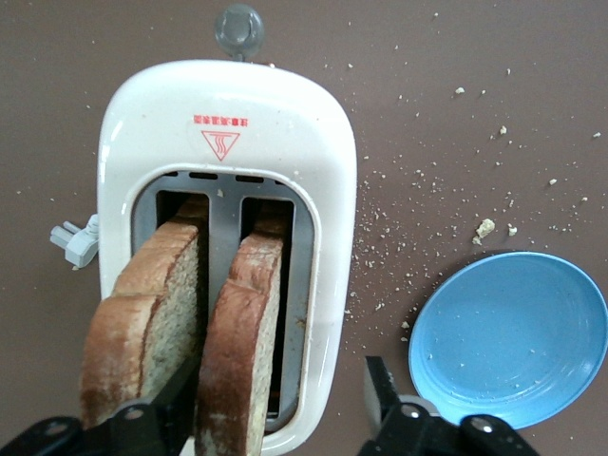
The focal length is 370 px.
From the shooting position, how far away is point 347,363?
15.15 inches

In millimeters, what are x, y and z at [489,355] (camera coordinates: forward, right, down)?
(381, 191, 129)

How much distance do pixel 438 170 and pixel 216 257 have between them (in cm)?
23.3

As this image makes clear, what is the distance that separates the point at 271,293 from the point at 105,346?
0.061 meters

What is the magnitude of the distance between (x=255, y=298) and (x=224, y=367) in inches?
1.05

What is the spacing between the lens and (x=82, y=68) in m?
0.303

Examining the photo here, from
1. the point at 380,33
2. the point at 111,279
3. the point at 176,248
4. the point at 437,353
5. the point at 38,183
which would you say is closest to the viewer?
the point at 176,248

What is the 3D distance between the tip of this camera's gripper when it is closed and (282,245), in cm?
5.7

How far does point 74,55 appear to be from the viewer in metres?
0.300

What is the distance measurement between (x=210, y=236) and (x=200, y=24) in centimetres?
21.0

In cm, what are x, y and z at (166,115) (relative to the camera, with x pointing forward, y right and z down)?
(16.1, -6.2, -5.1)

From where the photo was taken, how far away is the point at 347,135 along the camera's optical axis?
178 millimetres

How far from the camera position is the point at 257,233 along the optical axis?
7.04 inches

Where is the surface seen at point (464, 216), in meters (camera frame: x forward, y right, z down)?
(0.347, 0.148, -0.015)

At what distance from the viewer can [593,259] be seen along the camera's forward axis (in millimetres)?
363

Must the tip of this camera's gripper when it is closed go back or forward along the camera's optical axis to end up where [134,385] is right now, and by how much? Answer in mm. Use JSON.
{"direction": "back", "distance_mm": 44}

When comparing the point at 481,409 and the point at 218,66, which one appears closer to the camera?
the point at 218,66

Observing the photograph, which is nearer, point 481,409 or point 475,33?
point 475,33

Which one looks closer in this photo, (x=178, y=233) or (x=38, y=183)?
(x=178, y=233)

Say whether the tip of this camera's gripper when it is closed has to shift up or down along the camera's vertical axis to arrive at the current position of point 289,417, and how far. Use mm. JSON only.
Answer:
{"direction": "down", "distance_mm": 44}

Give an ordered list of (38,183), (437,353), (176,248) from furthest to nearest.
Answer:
(437,353) > (38,183) > (176,248)

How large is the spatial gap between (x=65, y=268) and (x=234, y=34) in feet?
0.949

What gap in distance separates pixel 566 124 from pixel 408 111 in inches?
5.72

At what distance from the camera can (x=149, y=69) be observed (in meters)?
0.165

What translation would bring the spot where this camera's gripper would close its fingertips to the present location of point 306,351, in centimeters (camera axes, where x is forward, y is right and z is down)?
(3.0, 1.0, 0.1)

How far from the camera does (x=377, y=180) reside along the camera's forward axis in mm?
335

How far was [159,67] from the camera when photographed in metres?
0.164
